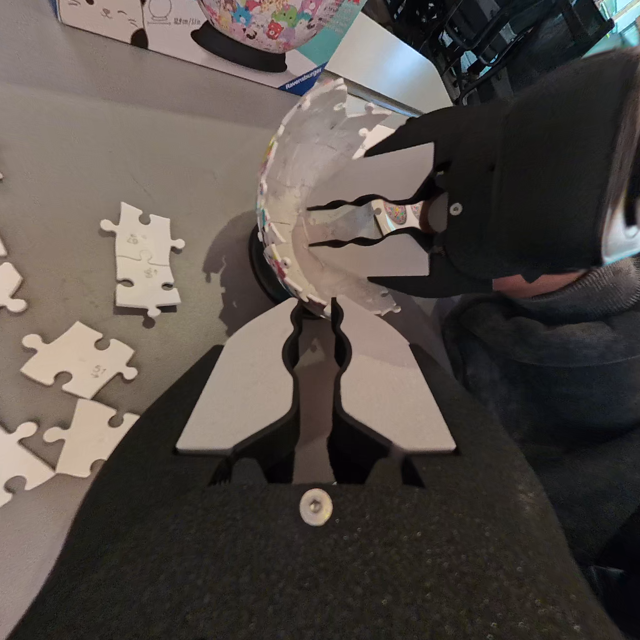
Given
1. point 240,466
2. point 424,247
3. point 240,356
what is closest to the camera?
point 240,466

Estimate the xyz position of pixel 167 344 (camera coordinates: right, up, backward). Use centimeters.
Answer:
(-8.2, -1.3, -14.3)

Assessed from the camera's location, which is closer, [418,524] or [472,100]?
[418,524]

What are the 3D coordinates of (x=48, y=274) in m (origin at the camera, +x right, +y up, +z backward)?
(-0.124, 0.021, -0.122)

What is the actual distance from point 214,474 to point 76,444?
0.097 meters

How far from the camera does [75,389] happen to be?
4.55 inches

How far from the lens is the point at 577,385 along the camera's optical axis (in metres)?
0.240

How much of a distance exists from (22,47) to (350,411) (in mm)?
242

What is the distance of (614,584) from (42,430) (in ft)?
1.456

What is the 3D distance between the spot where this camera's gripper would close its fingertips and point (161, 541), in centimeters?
11.2

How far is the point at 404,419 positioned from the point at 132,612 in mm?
59

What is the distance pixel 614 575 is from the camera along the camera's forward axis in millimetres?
246

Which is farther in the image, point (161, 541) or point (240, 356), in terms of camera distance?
point (240, 356)

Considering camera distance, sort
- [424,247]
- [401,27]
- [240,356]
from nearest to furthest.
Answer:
1. [240,356]
2. [424,247]
3. [401,27]

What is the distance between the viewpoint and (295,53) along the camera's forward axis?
0.226 metres

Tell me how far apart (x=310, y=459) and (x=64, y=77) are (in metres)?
0.262

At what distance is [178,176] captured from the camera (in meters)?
0.171

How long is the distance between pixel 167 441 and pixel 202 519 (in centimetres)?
2.3

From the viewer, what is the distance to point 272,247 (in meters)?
0.131

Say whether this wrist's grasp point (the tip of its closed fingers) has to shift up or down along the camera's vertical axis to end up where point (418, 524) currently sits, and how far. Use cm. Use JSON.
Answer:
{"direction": "down", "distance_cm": 4.5}

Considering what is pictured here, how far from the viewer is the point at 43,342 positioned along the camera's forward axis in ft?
0.377

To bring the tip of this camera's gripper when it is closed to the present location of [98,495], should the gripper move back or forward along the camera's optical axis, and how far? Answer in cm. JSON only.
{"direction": "back", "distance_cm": 8.9}

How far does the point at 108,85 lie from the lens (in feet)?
0.528

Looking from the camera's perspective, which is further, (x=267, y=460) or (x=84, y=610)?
(x=267, y=460)

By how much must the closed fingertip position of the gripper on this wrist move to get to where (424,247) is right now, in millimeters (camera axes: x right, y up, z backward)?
(62, 32, -12)

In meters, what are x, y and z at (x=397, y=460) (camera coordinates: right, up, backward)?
(0.018, -0.032, -0.062)

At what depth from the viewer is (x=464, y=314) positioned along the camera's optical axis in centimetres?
29.5
